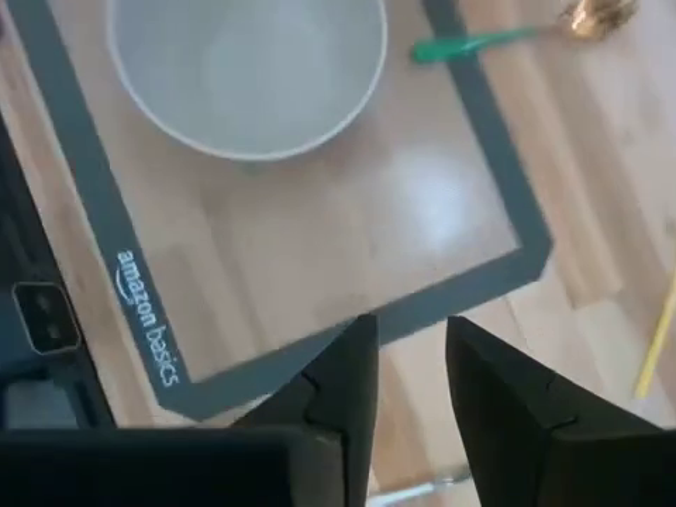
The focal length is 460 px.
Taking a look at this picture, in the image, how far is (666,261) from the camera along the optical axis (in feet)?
1.10

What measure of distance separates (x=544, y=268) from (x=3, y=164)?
381 millimetres

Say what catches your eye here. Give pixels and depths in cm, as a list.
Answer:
- bowl (249, 71): 33.0 cm

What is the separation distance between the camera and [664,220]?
0.34 m

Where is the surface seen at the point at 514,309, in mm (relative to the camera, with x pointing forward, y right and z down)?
(324, 130, 41)

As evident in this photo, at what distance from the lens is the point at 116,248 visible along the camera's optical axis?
0.31m

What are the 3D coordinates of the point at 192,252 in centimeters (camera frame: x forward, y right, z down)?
(31.6, -9.8, 0.0)

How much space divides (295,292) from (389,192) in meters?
0.10

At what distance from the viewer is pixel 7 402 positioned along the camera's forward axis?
297mm

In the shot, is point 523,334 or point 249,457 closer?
point 249,457

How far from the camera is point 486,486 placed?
0.08 m

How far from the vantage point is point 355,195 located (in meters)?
0.33

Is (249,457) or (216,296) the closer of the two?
(249,457)

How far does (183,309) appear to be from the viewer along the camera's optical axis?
312mm

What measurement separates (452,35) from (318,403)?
1.142 feet

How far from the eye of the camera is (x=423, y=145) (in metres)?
0.33

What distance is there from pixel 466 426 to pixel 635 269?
0.32 meters
